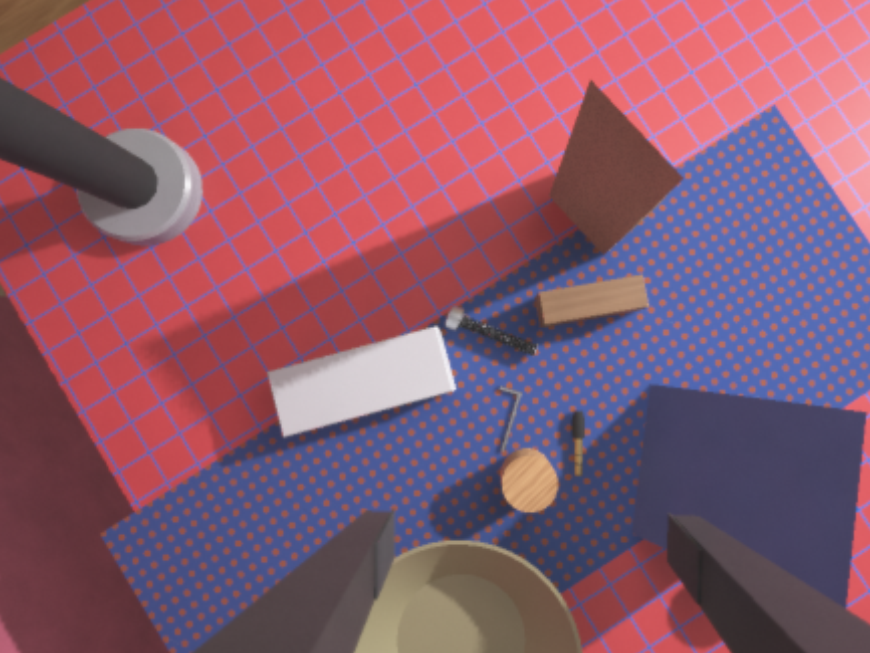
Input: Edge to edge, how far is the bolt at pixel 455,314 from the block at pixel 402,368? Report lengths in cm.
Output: 0.5 centimeters.
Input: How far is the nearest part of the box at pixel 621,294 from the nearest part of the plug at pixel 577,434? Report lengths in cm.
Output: 6.9 centimeters.
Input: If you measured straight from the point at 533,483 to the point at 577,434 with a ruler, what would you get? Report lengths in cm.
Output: 5.5 centimeters.
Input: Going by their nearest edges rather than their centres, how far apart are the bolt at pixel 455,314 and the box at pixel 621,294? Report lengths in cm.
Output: 1.3 centimeters.
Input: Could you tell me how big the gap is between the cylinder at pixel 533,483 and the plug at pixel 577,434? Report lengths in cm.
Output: 1.7 centimeters.
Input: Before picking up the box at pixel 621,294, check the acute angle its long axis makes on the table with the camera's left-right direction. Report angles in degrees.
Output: 10 deg.
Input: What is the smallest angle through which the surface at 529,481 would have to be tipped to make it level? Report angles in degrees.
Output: 0 deg.
